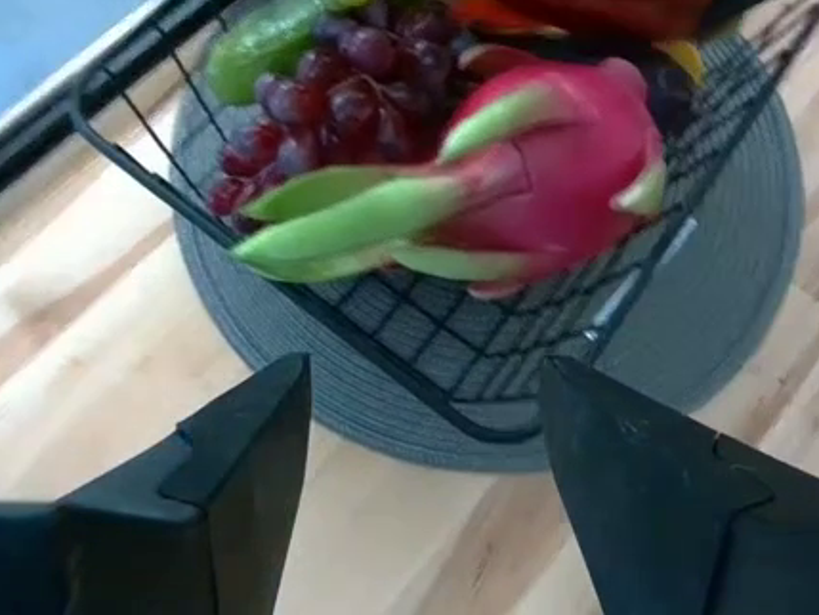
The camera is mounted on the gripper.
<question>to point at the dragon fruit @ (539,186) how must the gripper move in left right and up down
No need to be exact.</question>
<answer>4 centimetres to the right, 1 centimetre up</answer>
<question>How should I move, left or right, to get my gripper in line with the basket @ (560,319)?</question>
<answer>Right</answer>
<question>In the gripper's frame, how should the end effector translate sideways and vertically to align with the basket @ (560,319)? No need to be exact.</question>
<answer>9 centimetres to the right / 8 centimetres down</answer>
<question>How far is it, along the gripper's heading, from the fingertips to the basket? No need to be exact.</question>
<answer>21 centimetres</answer>
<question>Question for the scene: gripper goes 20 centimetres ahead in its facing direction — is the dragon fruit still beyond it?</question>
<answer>No</answer>
